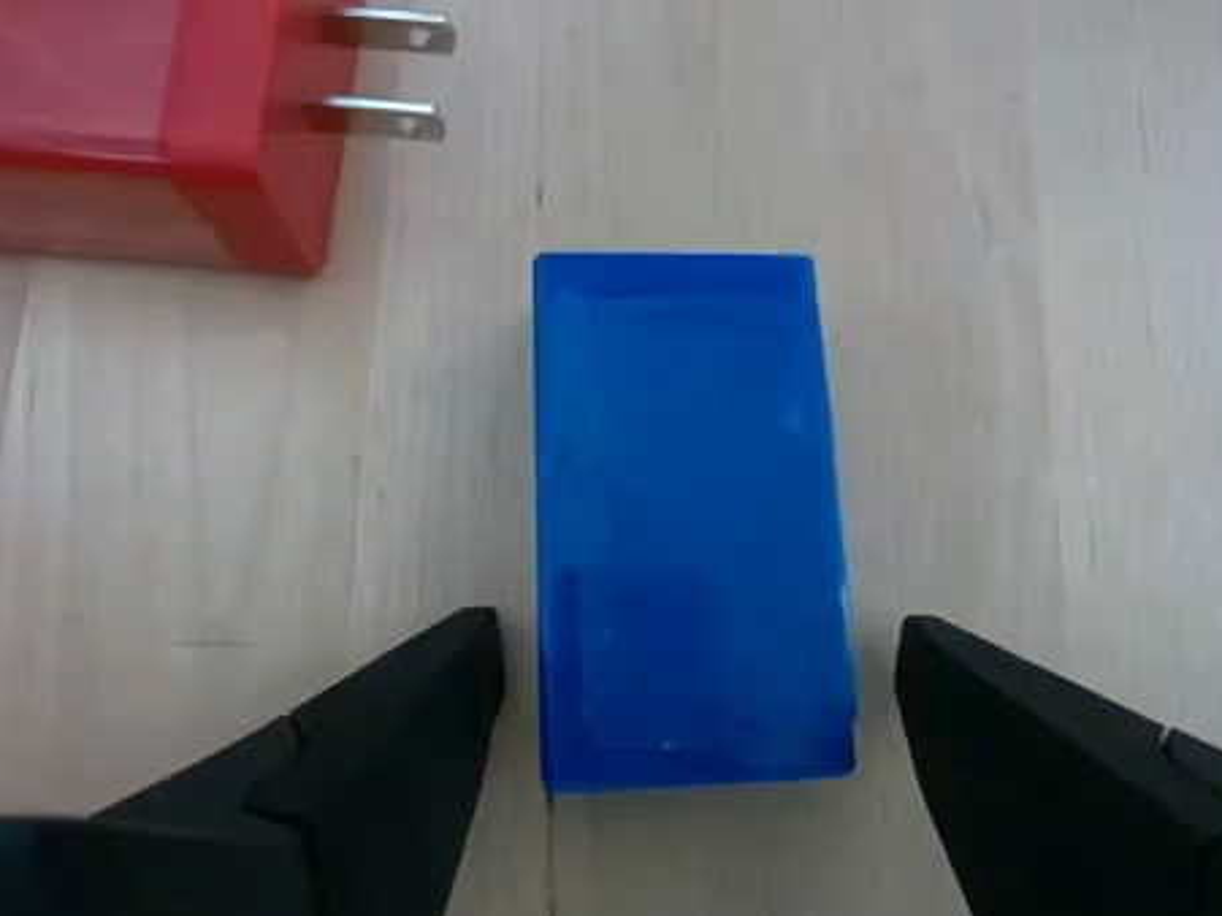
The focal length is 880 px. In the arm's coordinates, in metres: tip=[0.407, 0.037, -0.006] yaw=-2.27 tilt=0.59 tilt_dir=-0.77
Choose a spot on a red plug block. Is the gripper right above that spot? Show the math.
Red plug block: at (36, 123)
Going straight down, the gripper lands at: (693, 649)
Error right in the picture ~ -0.073 m
Error up in the picture ~ 0.055 m
Picture right, in the arm's axes = (cos(yaw), sin(yaw)) = (cos(-2.27), sin(-2.27)) = (-0.644, -0.765)
Picture up, in the arm's axes = (-sin(yaw), cos(yaw)) = (0.765, -0.644)
Move = error right * picture right + error up * picture up = -0.073 * (-0.644, -0.765) + 0.055 * (0.765, -0.644) = (0.089, 0.020) m
Goal = tip + move = (0.407, 0.037) + (0.089, 0.020) = (0.496, 0.057) m
Length of the move = sqrt(0.089**2 + 0.020**2) = 0.091 m
Lined up (within 0.02 m)? 0.091 >= 0.02, so no
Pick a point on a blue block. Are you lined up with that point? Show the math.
Blue block: at (692, 516)
Going straight down, the gripper lands at: (693, 649)
Error right in the picture ~ -0.002 m
Error up in the picture ~ 0.014 m
Picture right, in the arm's axes = (cos(yaw), sin(yaw)) = (cos(-2.27), sin(-2.27)) = (-0.644, -0.765)
Picture up, in the arm's axes = (-sin(yaw), cos(yaw)) = (0.765, -0.644)
Move = error right * picture right + error up * picture up = -0.002 * (-0.644, -0.765) + 0.014 * (0.765, -0.644) = (0.012, -0.007) m
Goal = tip + move = (0.407, 0.037) + (0.012, -0.007) = (0.419, 0.030) m
Length of the move = sqrt(0.012**2 + (-0.007)**2) = 0.014 m
Lined up (within 0.02 m)? 0.014 < 0.02, so yes
